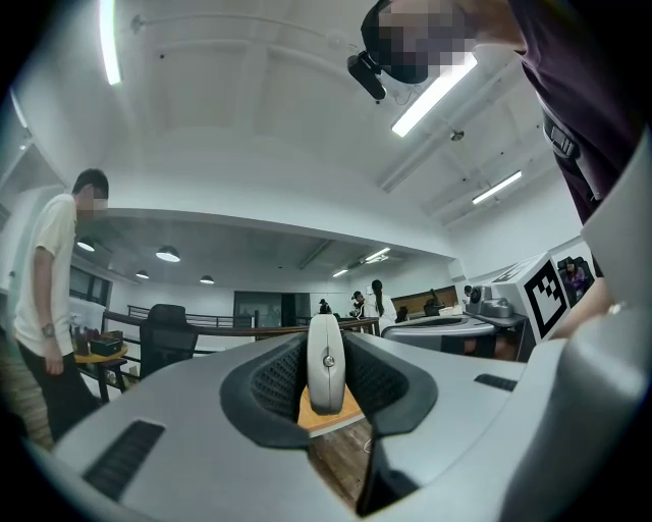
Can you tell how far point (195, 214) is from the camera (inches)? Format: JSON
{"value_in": 59.7}
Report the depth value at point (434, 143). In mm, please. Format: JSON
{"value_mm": 2158}
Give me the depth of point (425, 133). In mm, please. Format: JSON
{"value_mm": 2014}
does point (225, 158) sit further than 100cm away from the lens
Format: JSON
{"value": true}
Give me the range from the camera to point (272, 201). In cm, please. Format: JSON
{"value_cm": 203.7}
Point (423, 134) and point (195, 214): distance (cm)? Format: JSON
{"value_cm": 380.9}
